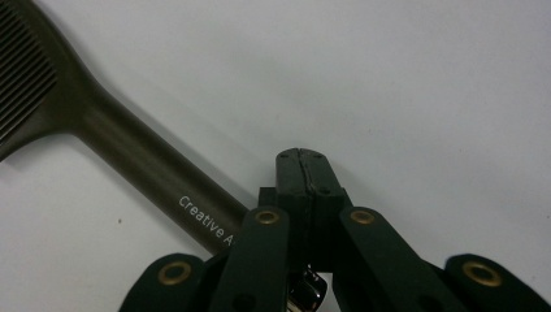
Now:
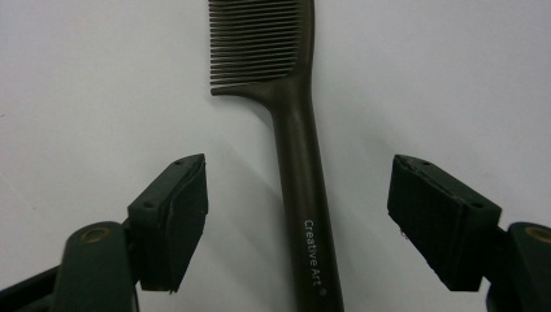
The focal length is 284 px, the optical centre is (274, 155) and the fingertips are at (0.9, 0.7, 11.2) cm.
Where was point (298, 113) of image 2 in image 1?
[95, 109]
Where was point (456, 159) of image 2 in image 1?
[330, 121]
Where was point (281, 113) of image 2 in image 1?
[78, 120]
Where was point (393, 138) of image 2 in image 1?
[247, 114]
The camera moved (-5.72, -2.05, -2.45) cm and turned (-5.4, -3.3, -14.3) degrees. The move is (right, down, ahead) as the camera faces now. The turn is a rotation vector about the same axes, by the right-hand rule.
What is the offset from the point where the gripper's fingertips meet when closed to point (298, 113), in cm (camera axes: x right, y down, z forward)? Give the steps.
Same point in image 1: (95, 109)
Lens distortion: small
Corrected for the turn = (95, 109) rotated by (5.4, 3.3, 14.3) degrees = (132, 42)
Shift in x = 132 - 298 = -166 px
Pixels from centre = 132 - 274 = -142 px
Depth = (focal length * move right - pixels from centre * move ahead) / shift = (284 * (-5.72) - (-142) * (-2.45)) / (-166) = (-1624.48 - 347.9) / (-166) = -1972.38 / (-166) = 11.9 cm
Right of the camera = (x - centre x) * depth / focal length = (298 - 274) * 11.9 / 284 = 1.0 cm
Down from the camera = (y - centre y) * depth / focal length = (113 - 155) * 11.9 / 284 = -1.8 cm
From the fingertips = (right, down, depth) - fingertips = (1.0, -1.8, 11.9) - (0.9, 0.7, 11.2) = (0.1, -2.5, 0.7) cm
Would the fingertips close on that exact spot? no
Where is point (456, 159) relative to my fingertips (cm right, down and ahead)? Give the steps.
Same point in image 1: (330, 121)
Lens distortion: small
Corrected for the turn = (330, 121) rotated by (5.4, 3.3, 14.3) degrees = (358, 111)
Shift in x = 358 - 456 = -98 px
Pixels from centre = 358 - 274 = 84 px
Depth = (focal length * move right - pixels from centre * move ahead) / shift = (284 * (-5.72) - 84 * (-2.45)) / (-98) = (-1624.48 - (-205.8)) / (-98) = -1418.68 / (-98) = 14.5 cm
Right of the camera = (x - centre x) * depth / focal length = (456 - 274) * 14.5 / 284 = 9.3 cm
Down from the camera = (y - centre y) * depth / focal length = (159 - 155) * 14.5 / 284 = 0.2 cm
From the fingertips = (right, down, depth) - fingertips = (9.3, 0.2, 14.5) - (0.9, 0.7, 11.2) = (8.4, -0.5, 3.3) cm
Would the fingertips close on that exact spot? no
